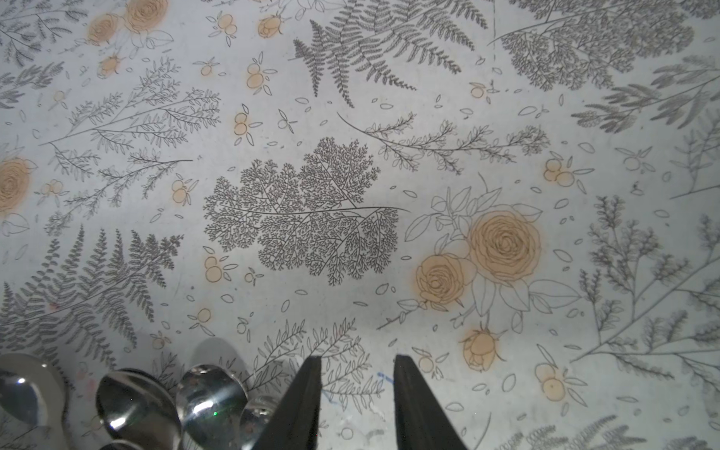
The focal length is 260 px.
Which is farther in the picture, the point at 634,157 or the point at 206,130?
the point at 206,130

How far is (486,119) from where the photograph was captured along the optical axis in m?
0.163

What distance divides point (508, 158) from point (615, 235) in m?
0.067

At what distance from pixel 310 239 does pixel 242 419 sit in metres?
0.097

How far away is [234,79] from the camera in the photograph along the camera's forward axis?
0.190 meters

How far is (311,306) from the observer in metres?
0.156

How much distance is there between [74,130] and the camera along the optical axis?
19.9 cm

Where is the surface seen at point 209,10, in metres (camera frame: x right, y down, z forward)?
(-0.120, -0.158, 0.203)

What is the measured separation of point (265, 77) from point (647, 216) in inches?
9.77

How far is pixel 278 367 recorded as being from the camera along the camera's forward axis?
15.2 cm

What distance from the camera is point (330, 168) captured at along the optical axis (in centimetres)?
17.0

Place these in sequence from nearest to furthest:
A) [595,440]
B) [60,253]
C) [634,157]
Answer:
[595,440]
[634,157]
[60,253]

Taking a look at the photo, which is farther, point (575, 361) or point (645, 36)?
point (645, 36)

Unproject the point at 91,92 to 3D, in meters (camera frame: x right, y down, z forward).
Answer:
(-0.214, -0.098, 0.203)

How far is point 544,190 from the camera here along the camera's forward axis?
15.2 centimetres

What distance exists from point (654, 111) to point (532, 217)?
0.303 ft

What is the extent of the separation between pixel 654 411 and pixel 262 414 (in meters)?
0.193

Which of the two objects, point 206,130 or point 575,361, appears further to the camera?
point 206,130

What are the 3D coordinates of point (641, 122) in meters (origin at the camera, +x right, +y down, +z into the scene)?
(0.163, -0.056, 0.152)

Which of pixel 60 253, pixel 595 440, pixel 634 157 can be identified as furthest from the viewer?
pixel 60 253

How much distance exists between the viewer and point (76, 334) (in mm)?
171

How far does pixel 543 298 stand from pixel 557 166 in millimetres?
72

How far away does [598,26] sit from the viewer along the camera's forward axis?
6.49 inches
